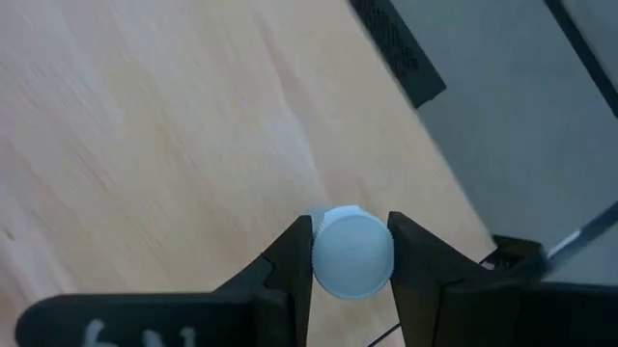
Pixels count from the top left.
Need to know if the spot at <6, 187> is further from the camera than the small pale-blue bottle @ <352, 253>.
yes
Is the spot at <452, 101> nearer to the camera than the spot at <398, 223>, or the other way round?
the spot at <398, 223>
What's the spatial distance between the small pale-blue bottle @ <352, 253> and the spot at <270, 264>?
roughly 1 inch
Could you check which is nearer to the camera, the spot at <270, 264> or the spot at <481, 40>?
the spot at <270, 264>
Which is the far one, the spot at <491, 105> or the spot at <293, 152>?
the spot at <491, 105>
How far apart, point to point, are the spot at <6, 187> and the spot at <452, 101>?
roughly 44 inches
